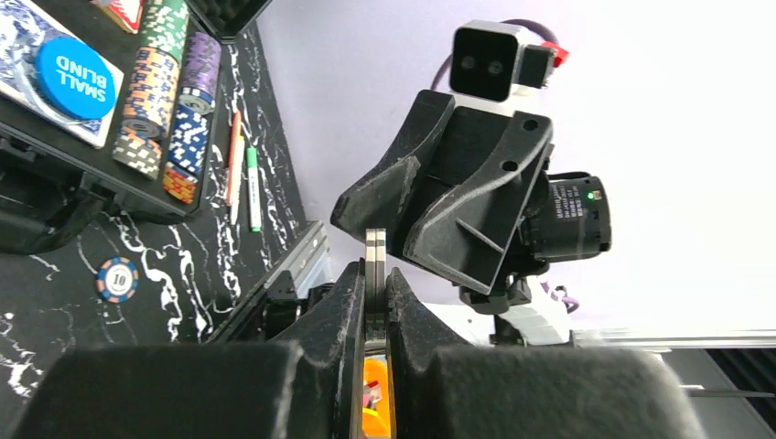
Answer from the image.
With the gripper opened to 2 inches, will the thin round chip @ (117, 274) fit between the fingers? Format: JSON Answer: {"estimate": true}
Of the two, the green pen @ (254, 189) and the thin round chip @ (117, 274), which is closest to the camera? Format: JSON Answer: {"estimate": "thin round chip"}
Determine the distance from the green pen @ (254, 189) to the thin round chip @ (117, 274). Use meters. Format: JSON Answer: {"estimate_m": 0.256}
